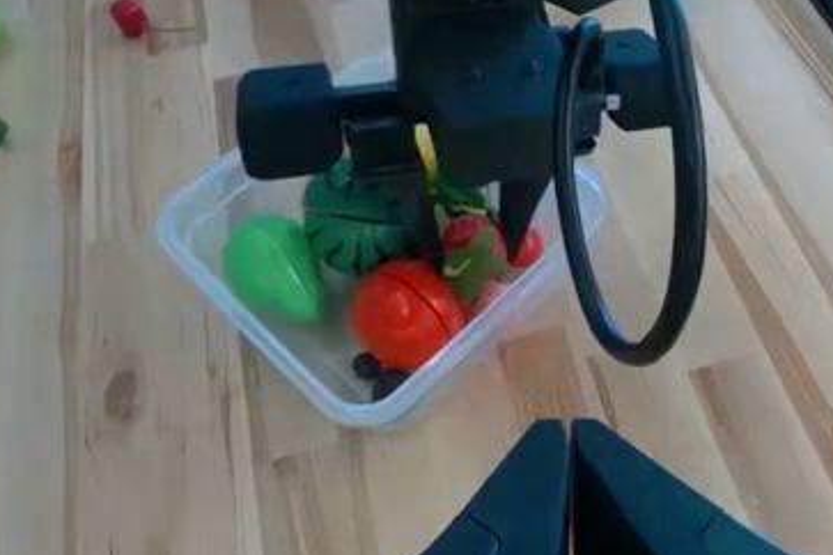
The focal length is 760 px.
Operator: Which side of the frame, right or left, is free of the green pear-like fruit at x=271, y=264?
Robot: Right
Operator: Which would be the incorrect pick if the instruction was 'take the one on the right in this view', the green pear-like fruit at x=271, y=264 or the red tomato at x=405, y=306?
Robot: The green pear-like fruit
